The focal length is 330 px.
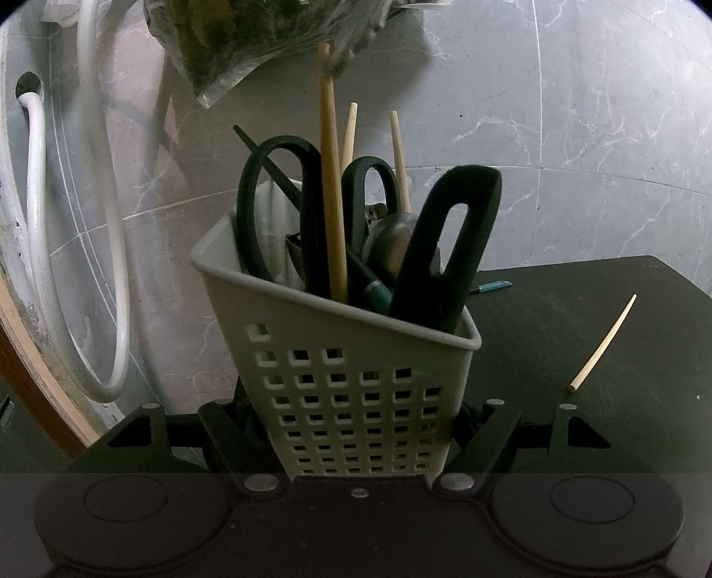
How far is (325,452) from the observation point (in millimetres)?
112

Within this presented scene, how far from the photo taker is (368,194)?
35.9 centimetres

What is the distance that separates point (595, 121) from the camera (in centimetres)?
32.0

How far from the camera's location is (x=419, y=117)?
1.043ft

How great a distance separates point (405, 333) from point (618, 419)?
0.249m

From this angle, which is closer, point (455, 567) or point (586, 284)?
point (455, 567)

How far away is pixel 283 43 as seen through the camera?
7.09 inches

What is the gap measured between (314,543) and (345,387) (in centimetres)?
5.2

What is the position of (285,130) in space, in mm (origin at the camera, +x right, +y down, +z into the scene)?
(-77, -186, 312)

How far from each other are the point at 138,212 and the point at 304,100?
0.240 metres

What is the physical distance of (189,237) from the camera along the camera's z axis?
36.4cm

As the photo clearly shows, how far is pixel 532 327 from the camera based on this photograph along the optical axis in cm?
31.3

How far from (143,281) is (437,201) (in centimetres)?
43.4

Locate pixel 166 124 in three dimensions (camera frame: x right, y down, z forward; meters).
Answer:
(-0.213, -0.202, 0.284)

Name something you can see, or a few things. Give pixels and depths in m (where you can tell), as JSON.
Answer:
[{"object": "table", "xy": [578, 285], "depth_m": 0.376}, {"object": "caddy", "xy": [352, 378], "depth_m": 0.091}, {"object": "spoon", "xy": [391, 239]}]

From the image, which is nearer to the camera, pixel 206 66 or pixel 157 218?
pixel 206 66

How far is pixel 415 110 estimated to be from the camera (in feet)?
1.028

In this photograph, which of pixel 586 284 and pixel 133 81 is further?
pixel 586 284
